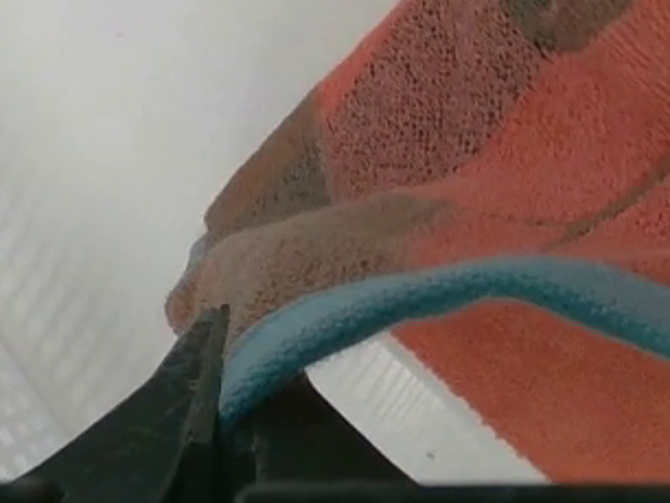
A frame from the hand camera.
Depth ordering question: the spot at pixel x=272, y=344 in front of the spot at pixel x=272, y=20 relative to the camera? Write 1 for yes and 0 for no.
1
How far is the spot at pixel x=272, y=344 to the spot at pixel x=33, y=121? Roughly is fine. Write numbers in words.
twenty-four centimetres
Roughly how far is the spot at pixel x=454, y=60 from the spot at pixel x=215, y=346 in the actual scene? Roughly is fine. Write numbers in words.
seventeen centimetres
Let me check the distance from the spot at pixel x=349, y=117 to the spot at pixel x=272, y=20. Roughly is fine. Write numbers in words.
four centimetres
